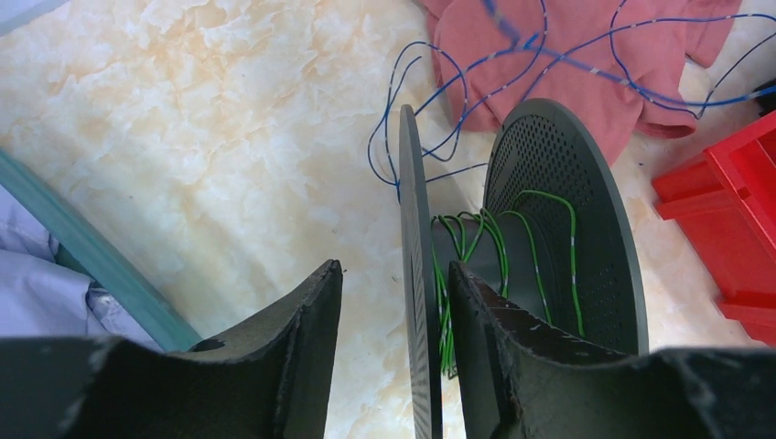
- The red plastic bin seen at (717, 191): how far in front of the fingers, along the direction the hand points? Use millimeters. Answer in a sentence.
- Along where the gripper points, the separation between its tips and the red plastic bin seen at (717, 191) is 99 mm.
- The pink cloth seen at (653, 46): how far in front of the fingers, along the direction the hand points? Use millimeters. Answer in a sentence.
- Along where the gripper points, the separation between its tips and the pink cloth seen at (653, 46) is 196 mm.
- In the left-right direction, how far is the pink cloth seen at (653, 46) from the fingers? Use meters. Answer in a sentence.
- The off-center distance of the pink cloth seen at (653, 46) from the gripper centerline is 0.186 m right.
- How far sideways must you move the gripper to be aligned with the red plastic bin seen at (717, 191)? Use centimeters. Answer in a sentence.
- The lateral move that lines the hand up with the red plastic bin seen at (717, 191) is 21.3 cm right.
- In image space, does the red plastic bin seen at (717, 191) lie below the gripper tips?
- No.
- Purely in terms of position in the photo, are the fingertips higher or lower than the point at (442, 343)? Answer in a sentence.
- The fingertips are higher in the photo.
